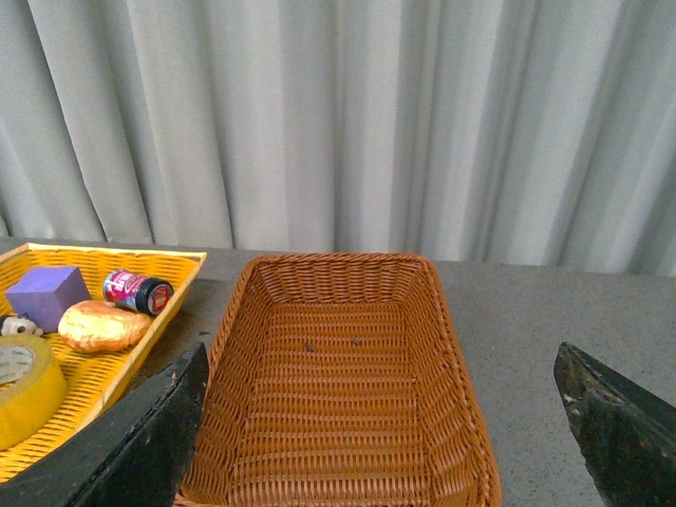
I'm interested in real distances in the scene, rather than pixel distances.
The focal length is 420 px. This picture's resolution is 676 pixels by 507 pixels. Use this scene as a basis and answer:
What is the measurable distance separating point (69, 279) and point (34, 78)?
0.984 feet

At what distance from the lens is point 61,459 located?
0.222 ft

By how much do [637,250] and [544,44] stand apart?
0.350 m

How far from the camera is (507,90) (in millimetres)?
582

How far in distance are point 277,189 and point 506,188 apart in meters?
0.359

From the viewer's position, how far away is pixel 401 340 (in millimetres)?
495

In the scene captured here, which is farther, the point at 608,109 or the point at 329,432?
the point at 608,109

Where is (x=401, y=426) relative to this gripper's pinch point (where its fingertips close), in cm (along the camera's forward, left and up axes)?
(29.2, -5.2, -13.4)

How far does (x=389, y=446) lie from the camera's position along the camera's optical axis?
0.374 meters

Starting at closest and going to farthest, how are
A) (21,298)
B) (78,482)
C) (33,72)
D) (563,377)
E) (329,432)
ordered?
(78,482)
(563,377)
(329,432)
(21,298)
(33,72)

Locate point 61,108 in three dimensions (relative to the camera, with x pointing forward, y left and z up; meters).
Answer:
(0.611, 0.406, 0.221)

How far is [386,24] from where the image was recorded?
0.527 meters

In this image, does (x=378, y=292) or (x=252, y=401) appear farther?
(x=378, y=292)

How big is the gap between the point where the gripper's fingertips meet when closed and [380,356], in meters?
0.383

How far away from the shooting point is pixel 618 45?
525 millimetres

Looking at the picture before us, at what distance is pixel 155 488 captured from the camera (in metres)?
0.081

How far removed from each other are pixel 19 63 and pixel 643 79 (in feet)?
2.758

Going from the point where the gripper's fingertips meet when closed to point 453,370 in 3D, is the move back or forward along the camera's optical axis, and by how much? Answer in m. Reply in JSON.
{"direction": "forward", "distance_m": 0.287}

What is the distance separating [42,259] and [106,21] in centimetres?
34.3

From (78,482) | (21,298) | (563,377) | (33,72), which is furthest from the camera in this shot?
(33,72)

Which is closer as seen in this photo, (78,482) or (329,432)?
(78,482)

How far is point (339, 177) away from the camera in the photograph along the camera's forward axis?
65.7 centimetres

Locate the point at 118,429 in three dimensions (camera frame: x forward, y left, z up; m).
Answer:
(0.073, 0.038, -0.030)

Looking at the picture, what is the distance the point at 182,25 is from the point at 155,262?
310 millimetres

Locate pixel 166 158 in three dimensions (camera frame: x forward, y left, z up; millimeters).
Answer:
(618, 254, 147)

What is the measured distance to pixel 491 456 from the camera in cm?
30.7

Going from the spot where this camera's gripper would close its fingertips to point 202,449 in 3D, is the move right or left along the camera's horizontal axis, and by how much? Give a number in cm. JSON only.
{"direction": "left", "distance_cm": 11.6}
